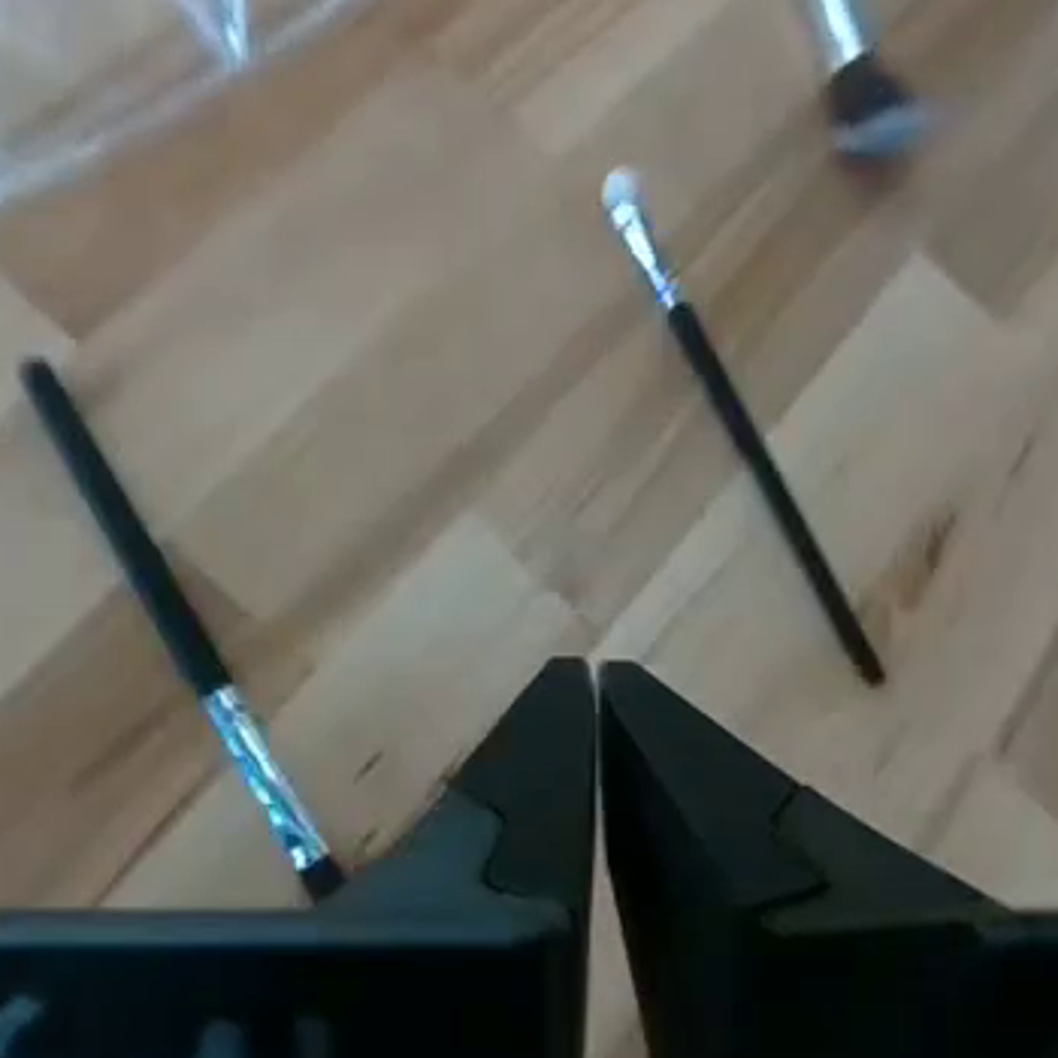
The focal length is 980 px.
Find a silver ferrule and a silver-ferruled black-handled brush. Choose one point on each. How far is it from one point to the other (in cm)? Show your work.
Silver ferrule: pixel (225, 708), depth: about 20.8 cm
Silver-ferruled black-handled brush: pixel (878, 113), depth: about 27.3 cm
Gap in the image plane: about 22.6 cm
Depth gap = 27.3 - 20.8 = 6.5 cm
Straight-line distance = sqrt(gap in the image plane^2 + depth gap^2) = sqrt(22.6^2 + 6.5^2) = 23.5 cm
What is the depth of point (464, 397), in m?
0.23
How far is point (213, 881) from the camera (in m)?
0.20
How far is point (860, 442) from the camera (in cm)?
25.4
